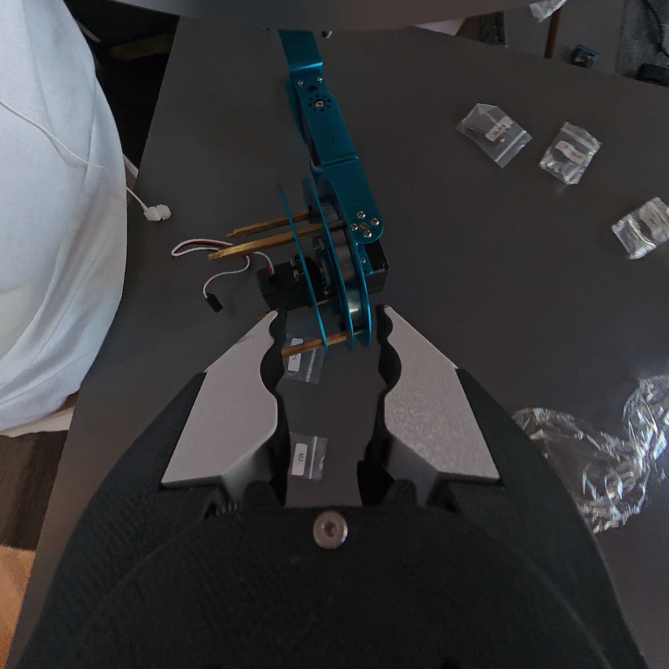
(1) depth from camera for pixel x=44, y=434
I need it in millimetres. Tell me briefly.
Solution: I'd estimate 1209 mm.
(2) which one closer to camera, pixel x=649, y=592 or pixel x=58, y=77? Tell me briefly.
Solution: That's pixel x=58, y=77.
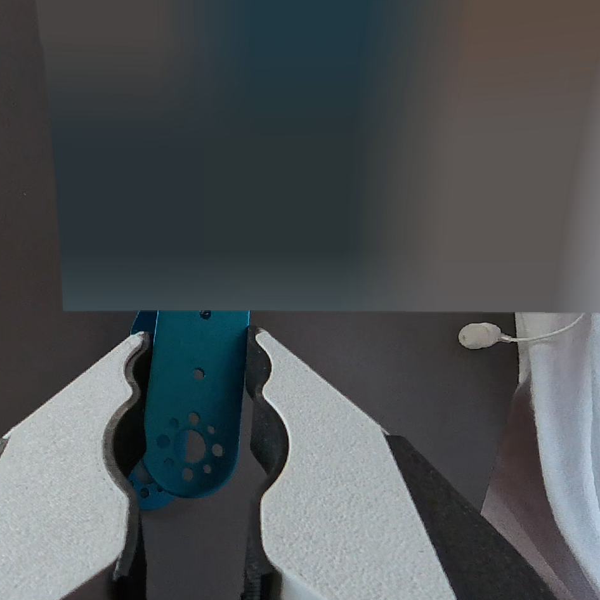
(3) depth from camera for pixel x=19, y=45
I need it in millimetres. Tell me briefly.
Solution: I'd estimate 240 mm.
(4) which one closer to camera, pixel x=505, y=431 or pixel x=352, y=595? Tell me briefly.
Solution: That's pixel x=352, y=595.
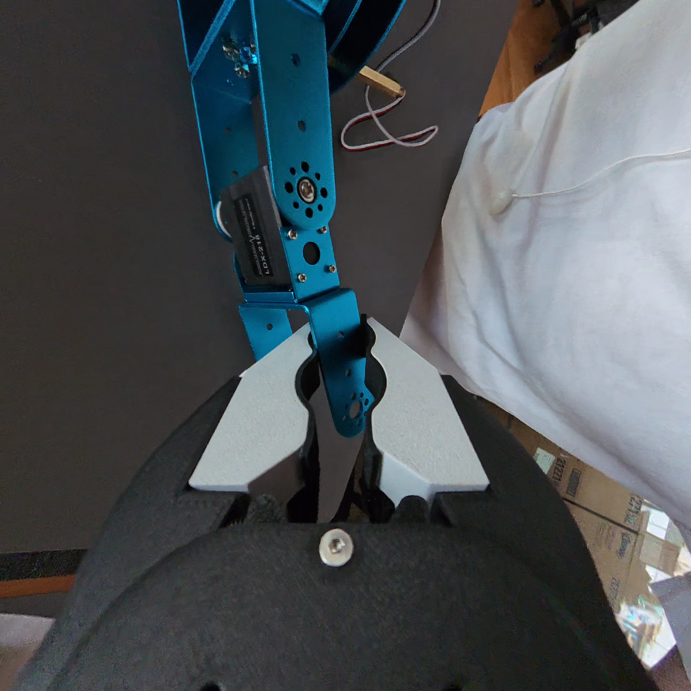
(5) depth from camera for pixel x=523, y=348
I need it in millimetres. Tell me briefly.
Solution: I'd estimate 217 mm.
(6) which one closer to camera, pixel x=227, y=80 or pixel x=464, y=596? Tell me briefly.
Solution: That's pixel x=464, y=596.
